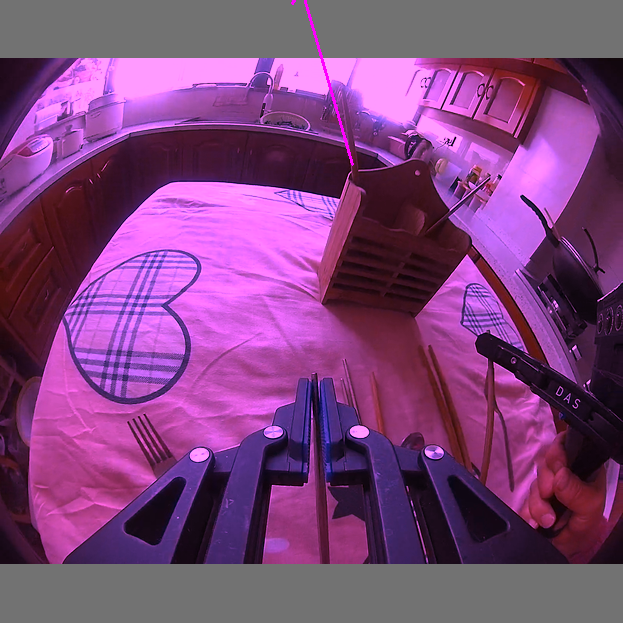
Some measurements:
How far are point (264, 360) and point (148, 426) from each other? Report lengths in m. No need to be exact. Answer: About 0.12 m, straight-line.
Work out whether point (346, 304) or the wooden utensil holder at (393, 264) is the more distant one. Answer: It would be point (346, 304).
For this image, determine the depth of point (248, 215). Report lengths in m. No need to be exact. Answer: It's roughly 0.36 m from the lens.
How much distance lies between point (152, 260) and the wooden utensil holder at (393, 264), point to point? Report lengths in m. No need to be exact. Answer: Close to 0.30 m.
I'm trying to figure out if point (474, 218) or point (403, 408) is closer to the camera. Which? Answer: point (403, 408)
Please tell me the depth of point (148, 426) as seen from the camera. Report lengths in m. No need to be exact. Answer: Approximately 0.14 m.
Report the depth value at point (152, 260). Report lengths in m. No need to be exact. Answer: 0.25 m or so.
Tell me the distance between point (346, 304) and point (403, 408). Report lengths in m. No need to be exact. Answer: Roughly 0.14 m.
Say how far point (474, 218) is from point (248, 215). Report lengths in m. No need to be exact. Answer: About 0.92 m, straight-line.
